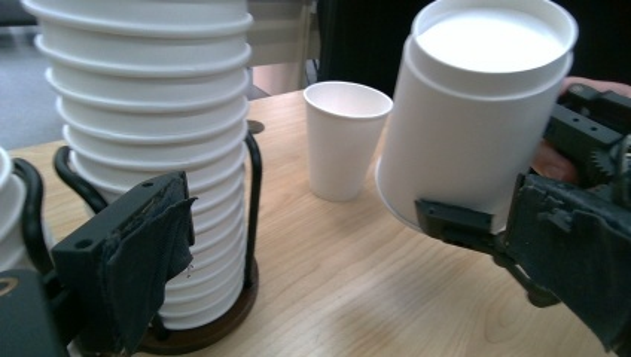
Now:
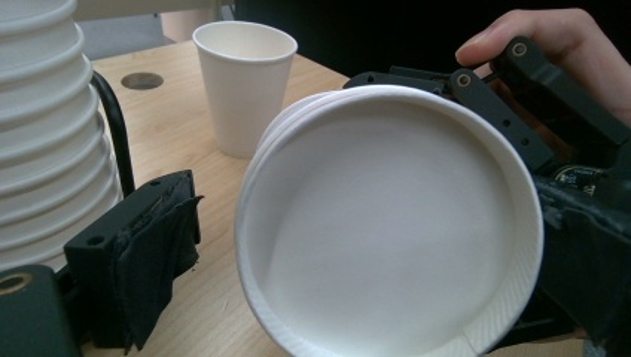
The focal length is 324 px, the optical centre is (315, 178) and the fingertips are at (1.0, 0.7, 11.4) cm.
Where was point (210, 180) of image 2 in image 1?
[304, 219]
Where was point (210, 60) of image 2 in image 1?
[318, 115]
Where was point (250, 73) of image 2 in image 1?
[351, 128]
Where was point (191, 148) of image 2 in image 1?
[287, 188]
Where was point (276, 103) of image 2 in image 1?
[369, 154]
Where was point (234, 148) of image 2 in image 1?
[327, 191]
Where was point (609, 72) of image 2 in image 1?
out of view
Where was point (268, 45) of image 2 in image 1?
[367, 103]
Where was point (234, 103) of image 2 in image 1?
[333, 152]
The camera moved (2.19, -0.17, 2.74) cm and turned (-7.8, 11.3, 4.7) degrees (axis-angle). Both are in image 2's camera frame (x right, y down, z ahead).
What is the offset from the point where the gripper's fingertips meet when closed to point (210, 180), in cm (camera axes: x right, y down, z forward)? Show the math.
In image 1: (304, 219)
Lens distortion: small
With the camera's turn undone = (304, 219) rotated by (7.8, -11.3, -4.7) degrees = (241, 179)
Parallax in x = 241 - 210 = 31 px
Pixels from centre = 241 - 315 = -74 px
Depth = (focal length * move right - pixels from centre * move ahead) / parallax = (324 * 2.19 - (-74) * 2.74) / 31 = (709.56 - (-202.76)) / 31 = 912.32 / 31 = 29.4 cm
Right of the camera = (x - centre x) * depth / focal length = (210 - 315) * 29.4 / 324 = -9.5 cm
Down from the camera = (y - centre y) * depth / focal length = (180 - 178) * 29.4 / 324 = 0.2 cm
From the fingertips = (right, down, depth) - fingertips = (-9.5, 0.2, 29.4) - (1.0, 0.7, 11.4) = (-10.5, -0.5, 18.0) cm
Between the fingers? no
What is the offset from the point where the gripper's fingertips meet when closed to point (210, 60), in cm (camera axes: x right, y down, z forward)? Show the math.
In image 1: (318, 115)
Lens distortion: small
With the camera's turn undone = (318, 115) rotated by (7.8, -11.3, -4.7) degrees = (245, 69)
Parallax in x = 245 - 210 = 35 px
Pixels from centre = 245 - 315 = -70 px
Depth = (focal length * move right - pixels from centre * move ahead) / parallax = (324 * 2.19 - (-70) * 2.74) / 35 = (709.56 - (-191.8)) / 35 = 901.36 / 35 = 25.8 cm
Right of the camera = (x - centre x) * depth / focal length = (210 - 315) * 25.8 / 324 = -8.4 cm
Down from the camera = (y - centre y) * depth / focal length = (60 - 178) * 25.8 / 324 = -9.4 cm
From the fingertips = (right, down, depth) - fingertips = (-8.4, -9.4, 25.8) - (1.0, 0.7, 11.4) = (-9.4, -10.1, 14.4) cm
Between the fingers? no
